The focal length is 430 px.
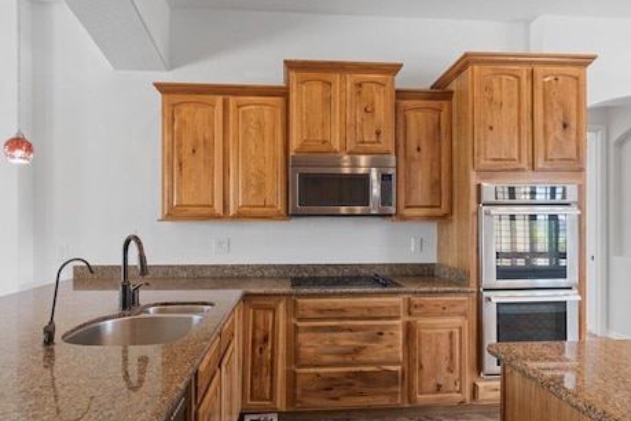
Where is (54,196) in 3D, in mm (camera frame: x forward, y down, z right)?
(3324, -102, -1989)

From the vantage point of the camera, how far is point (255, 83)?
3.48m

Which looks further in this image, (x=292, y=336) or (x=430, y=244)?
(x=430, y=244)

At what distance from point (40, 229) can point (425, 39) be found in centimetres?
337

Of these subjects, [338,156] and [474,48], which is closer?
[338,156]

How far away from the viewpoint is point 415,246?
11.4ft

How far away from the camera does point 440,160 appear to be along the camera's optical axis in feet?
10.5

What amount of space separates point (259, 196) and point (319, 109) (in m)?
0.74

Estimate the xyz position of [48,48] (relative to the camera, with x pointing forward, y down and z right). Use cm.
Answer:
(339, -121, -202)

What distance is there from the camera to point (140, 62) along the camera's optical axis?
10.7ft

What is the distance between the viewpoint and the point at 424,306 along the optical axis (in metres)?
2.83

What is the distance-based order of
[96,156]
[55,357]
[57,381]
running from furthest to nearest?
1. [96,156]
2. [55,357]
3. [57,381]

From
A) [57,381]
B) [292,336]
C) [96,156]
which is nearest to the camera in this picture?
[57,381]

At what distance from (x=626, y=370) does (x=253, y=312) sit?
6.76 ft

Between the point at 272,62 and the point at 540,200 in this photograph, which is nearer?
the point at 540,200

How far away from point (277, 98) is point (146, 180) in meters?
1.20

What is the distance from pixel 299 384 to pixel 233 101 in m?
1.98

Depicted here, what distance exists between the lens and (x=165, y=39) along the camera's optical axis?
11.0 feet

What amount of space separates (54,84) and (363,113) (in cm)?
235

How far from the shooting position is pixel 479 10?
348 cm

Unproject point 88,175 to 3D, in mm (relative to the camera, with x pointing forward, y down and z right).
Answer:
(3343, -260, -1732)

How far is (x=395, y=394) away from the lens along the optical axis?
9.04 ft

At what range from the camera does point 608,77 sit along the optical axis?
354cm
